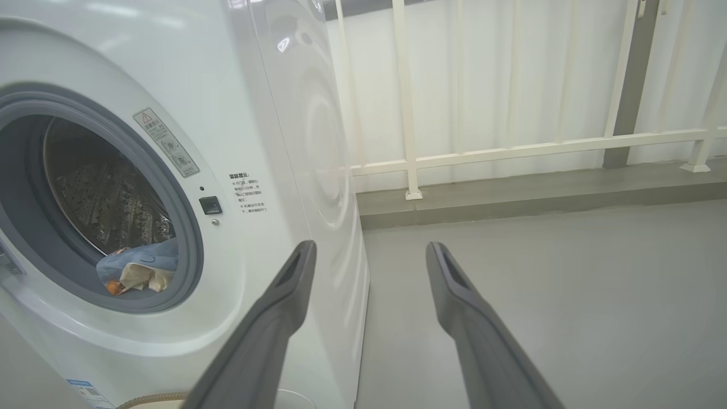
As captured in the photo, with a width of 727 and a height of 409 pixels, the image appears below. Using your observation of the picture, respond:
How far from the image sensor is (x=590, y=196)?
104.9cm

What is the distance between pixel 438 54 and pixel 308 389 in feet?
3.972

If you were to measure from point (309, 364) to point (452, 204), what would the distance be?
910 millimetres

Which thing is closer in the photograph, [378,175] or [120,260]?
[120,260]

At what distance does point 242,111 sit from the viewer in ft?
0.869

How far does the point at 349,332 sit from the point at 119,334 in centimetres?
40.6

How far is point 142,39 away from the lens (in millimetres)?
242

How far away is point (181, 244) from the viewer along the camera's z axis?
0.365 meters

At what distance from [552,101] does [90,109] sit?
1.384 meters

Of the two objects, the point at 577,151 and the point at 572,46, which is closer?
the point at 572,46

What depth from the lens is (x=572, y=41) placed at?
3.046ft

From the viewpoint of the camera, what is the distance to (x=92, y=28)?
0.240 meters

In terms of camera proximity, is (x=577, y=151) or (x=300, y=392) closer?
(x=300, y=392)

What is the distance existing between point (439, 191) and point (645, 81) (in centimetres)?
90.3

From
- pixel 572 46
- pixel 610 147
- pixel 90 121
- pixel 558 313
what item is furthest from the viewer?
pixel 610 147

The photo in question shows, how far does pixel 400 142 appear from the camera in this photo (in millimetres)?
1244

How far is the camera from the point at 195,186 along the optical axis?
328 millimetres

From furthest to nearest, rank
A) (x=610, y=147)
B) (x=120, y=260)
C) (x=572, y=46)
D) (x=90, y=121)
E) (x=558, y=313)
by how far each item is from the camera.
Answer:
(x=610, y=147) > (x=572, y=46) > (x=558, y=313) > (x=120, y=260) > (x=90, y=121)

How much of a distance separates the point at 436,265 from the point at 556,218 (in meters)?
1.198

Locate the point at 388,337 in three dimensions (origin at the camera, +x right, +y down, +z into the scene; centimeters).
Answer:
(6.4, 27.7, 70.1)

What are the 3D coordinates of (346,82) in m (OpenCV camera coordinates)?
(-0.069, -0.603, 1.147)

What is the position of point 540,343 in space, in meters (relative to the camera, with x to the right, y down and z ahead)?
(0.400, 0.260, 0.614)

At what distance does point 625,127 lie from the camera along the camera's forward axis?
42.89 inches
